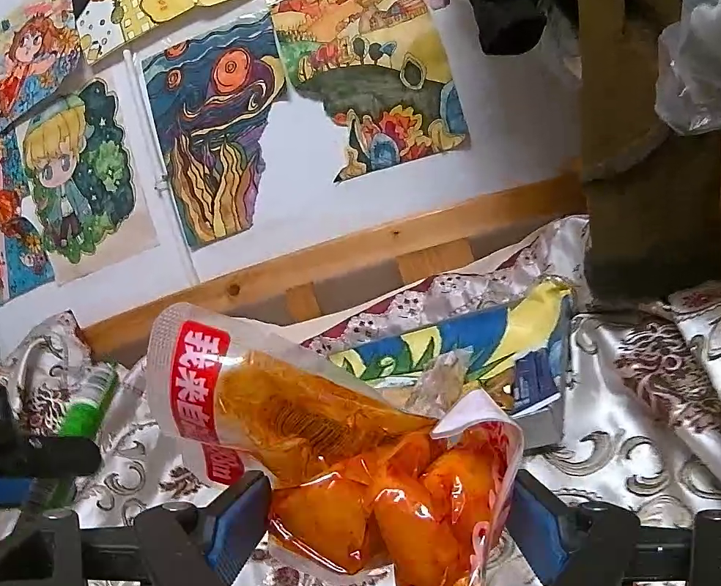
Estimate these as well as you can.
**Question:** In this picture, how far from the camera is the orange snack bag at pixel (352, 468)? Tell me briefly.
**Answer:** 0.126 metres.

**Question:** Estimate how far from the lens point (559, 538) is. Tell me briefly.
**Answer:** Point (559, 538) sits about 0.088 metres away.

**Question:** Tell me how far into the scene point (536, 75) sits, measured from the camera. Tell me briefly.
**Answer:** Roughly 0.850 metres from the viewpoint.

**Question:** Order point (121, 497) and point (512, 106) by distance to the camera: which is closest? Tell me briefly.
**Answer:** Point (121, 497), I think.

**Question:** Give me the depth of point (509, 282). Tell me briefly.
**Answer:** Roughly 0.764 metres from the viewpoint.

